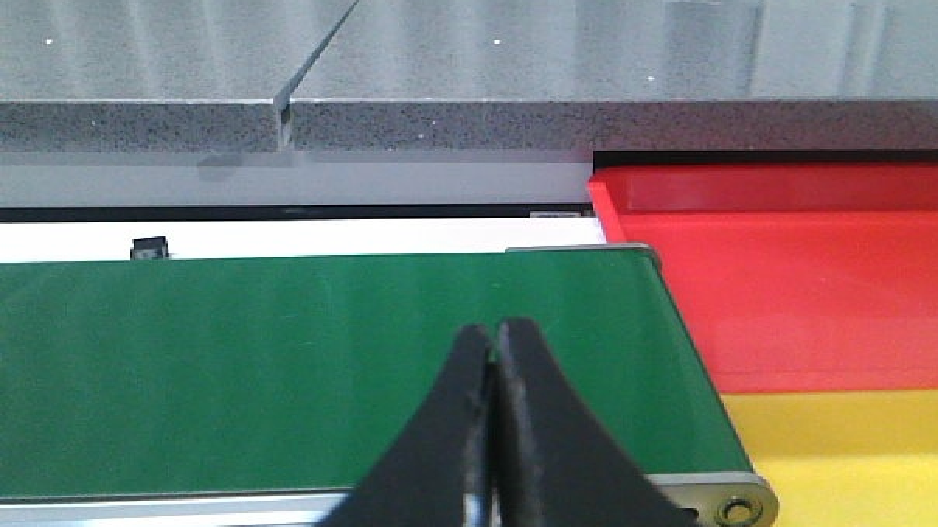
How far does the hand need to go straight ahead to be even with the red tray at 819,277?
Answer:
0.340 m along the approach axis.
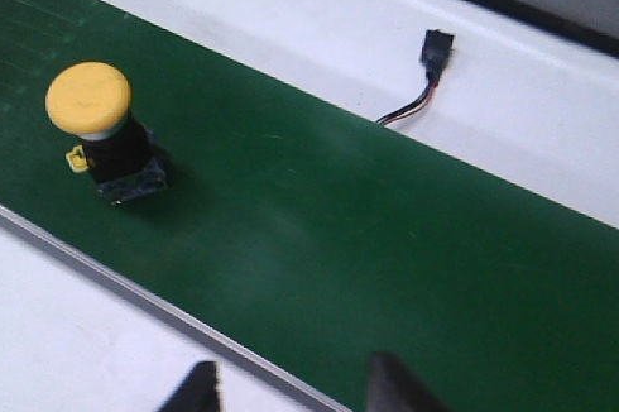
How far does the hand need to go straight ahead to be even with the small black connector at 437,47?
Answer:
0.359 m along the approach axis.
